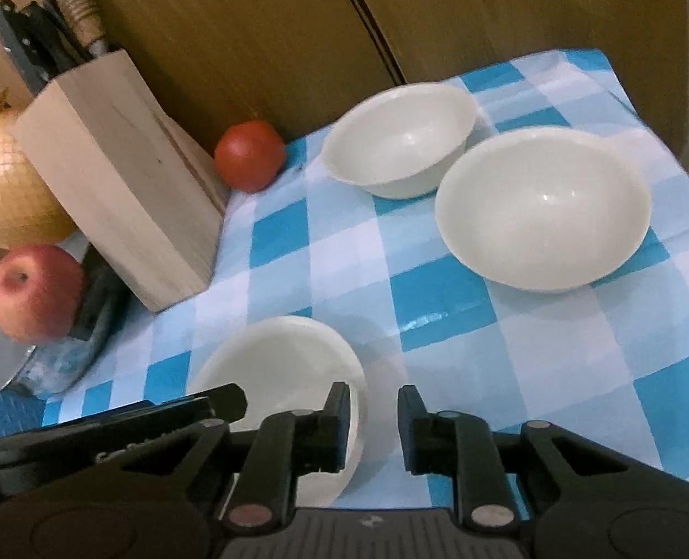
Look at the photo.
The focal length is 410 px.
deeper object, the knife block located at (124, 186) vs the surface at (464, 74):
the surface at (464, 74)
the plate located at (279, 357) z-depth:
8.1 inches
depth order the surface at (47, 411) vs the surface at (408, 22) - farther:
the surface at (47, 411)
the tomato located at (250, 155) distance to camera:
14.1 inches
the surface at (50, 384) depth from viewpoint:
13.1 inches
